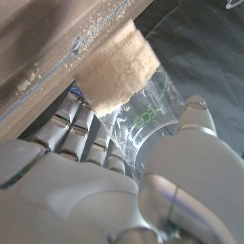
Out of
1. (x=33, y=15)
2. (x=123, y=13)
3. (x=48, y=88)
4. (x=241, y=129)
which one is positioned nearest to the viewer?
(x=33, y=15)

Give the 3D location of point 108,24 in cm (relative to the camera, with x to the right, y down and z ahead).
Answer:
(-2.8, -18.4, 31.4)

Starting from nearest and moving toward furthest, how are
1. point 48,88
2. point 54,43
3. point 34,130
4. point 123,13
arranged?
point 54,43
point 48,88
point 123,13
point 34,130

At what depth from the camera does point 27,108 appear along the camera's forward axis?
27.2cm

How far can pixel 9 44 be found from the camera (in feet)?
0.33

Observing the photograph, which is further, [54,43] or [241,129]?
[241,129]

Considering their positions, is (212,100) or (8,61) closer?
(8,61)

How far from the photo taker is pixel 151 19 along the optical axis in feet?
2.16

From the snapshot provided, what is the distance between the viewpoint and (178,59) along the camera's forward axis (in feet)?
2.31

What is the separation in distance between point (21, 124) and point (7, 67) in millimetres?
267

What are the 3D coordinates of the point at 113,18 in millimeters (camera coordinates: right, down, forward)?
(-19, -185, 296)

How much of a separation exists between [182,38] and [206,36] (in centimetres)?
15.6

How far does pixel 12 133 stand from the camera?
0.34 metres

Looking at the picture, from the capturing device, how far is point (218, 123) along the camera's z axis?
0.81 meters

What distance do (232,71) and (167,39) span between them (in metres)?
0.42

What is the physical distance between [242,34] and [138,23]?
0.64m

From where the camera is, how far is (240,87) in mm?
872

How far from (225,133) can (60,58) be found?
89.6cm

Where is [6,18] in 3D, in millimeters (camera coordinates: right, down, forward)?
(-65, -54, 82)

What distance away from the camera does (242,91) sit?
0.88m

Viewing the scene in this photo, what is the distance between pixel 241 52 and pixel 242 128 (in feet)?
1.25

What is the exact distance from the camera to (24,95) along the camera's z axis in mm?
206
